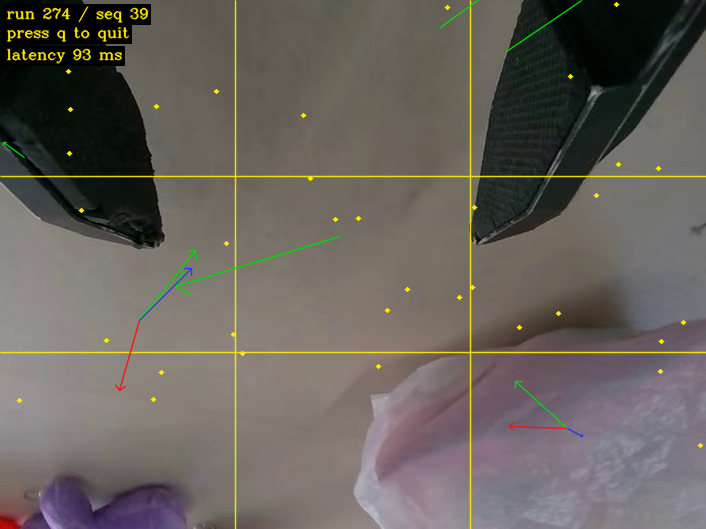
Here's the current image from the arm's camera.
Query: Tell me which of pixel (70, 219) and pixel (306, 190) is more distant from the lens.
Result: I think pixel (306, 190).
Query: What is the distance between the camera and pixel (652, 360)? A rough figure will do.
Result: Estimated at 16 cm.
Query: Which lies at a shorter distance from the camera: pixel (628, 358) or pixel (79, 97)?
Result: Pixel (79, 97), by the look of it.
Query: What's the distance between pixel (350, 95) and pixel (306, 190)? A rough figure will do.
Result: The distance is about 3 cm.
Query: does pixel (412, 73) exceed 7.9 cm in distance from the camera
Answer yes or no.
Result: Yes
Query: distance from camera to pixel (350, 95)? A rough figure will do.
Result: 11 cm, roughly.
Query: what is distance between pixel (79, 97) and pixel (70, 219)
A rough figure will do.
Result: Just about 2 cm.
